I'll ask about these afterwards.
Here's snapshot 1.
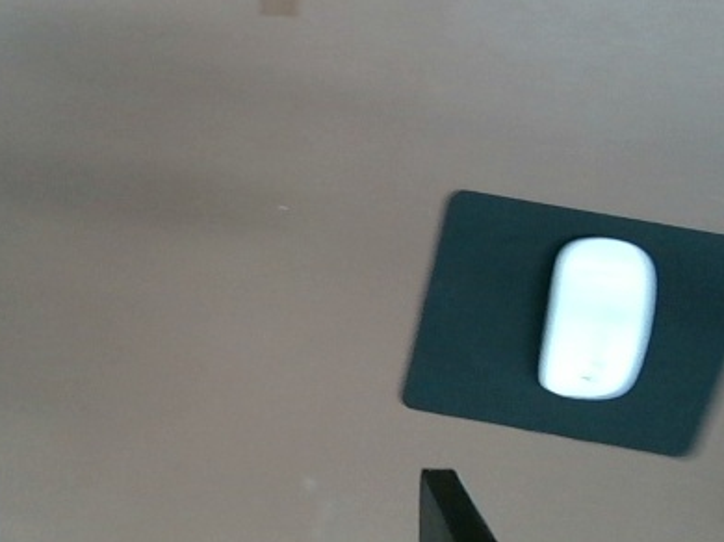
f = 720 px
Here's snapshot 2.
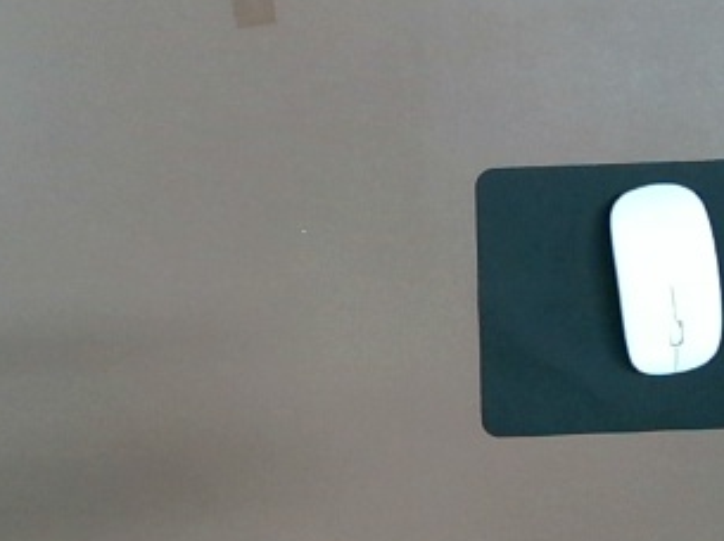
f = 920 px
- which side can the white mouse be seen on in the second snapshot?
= right
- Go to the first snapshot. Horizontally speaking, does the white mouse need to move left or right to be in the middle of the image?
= left
